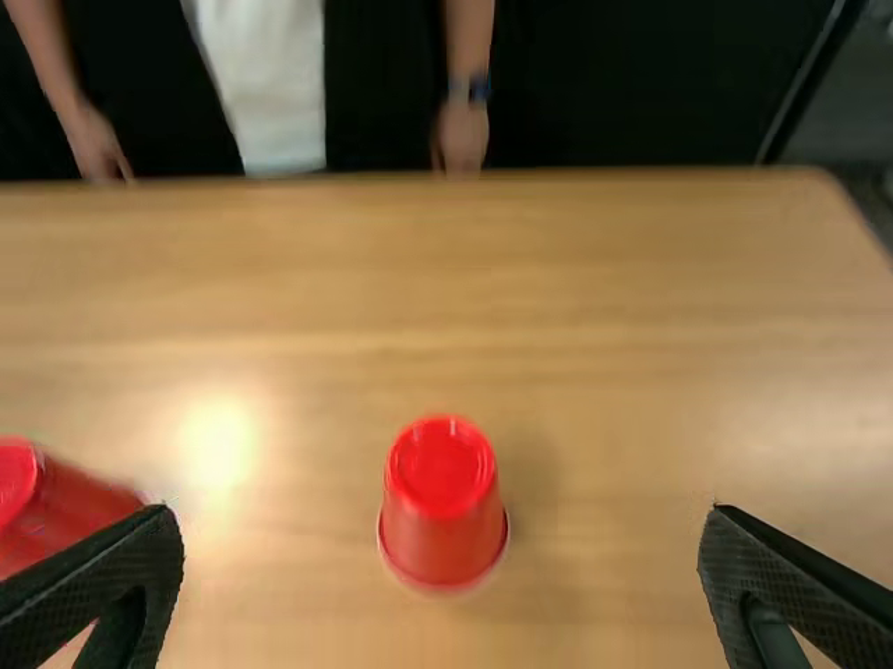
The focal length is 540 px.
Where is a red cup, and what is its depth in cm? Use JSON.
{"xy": [441, 521], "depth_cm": 29.5}
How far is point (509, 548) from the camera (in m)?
0.383
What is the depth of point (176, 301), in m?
0.520
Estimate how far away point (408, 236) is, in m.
0.564
